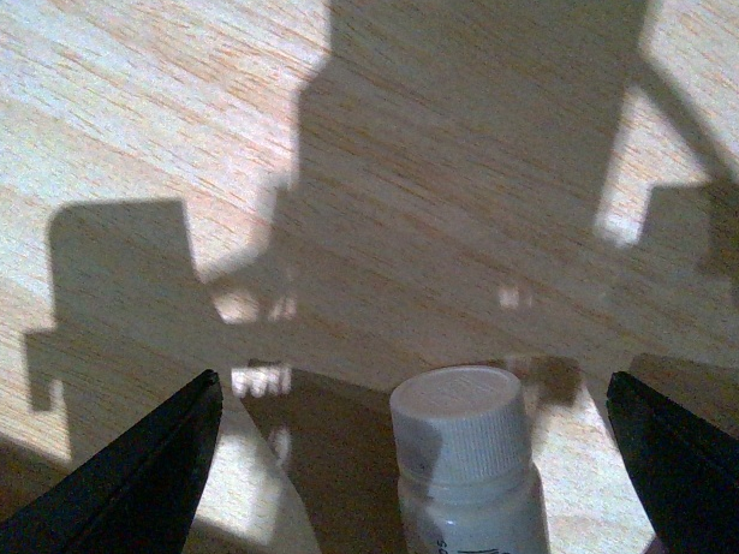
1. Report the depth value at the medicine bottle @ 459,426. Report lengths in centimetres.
approx. 9.2 centimetres
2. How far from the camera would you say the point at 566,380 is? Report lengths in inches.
approx. 4.7 inches
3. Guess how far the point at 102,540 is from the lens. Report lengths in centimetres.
approx. 6.4 centimetres
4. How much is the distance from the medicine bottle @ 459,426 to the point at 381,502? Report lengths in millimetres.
approx. 43 millimetres
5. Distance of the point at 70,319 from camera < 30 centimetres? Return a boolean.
true
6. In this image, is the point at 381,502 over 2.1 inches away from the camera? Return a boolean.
true
